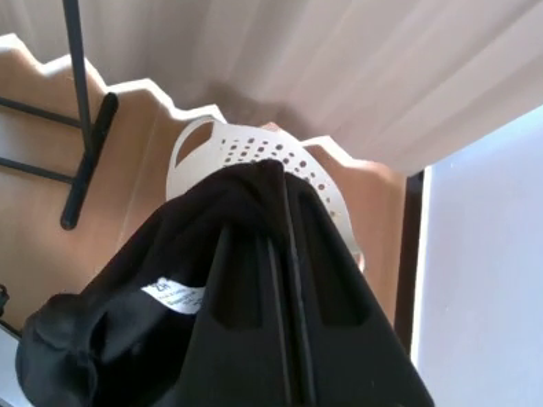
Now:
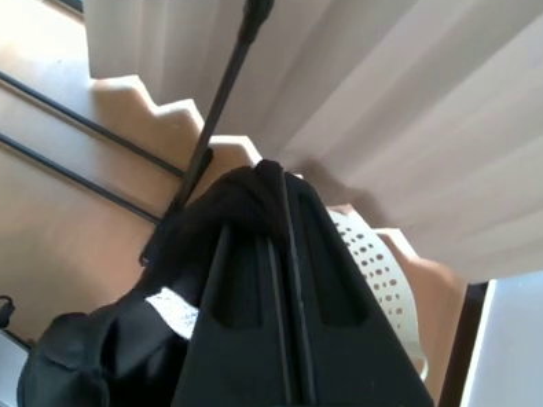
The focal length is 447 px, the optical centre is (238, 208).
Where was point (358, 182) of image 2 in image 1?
[271, 95]
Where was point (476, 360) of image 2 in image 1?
[423, 248]
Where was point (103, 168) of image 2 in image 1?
[2, 138]
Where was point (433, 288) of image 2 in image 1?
[371, 188]
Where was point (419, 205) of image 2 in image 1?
[337, 104]
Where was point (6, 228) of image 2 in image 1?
out of view
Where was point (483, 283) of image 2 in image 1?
[419, 173]
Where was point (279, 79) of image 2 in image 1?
out of view
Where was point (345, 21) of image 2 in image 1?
out of view
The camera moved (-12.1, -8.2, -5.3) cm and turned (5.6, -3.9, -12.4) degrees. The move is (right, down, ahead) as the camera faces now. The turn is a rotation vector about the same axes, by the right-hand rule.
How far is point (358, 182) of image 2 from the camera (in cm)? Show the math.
In image 1: (271, 95)
Lens distortion: small
Corrected for the turn = (271, 95) rotated by (-5.6, 3.9, 12.4) degrees = (319, 152)
Disparity in x = 319 − 358 = -39 px
Pixels from centre = 319 − 238 = 81 px
Depth = (focal length × move right − pixels from centre × move ahead) / disparity = (447 × (-12.1) − 81 × (-5.3)) / (-39) = (-5408.7 − (-429.3)) / (-39) = -4979.4 / (-39) = 127.7 cm
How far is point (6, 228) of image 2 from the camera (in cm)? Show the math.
In image 1: out of view, so can't triangulate
Depth by eye ≈ 118.9 cm
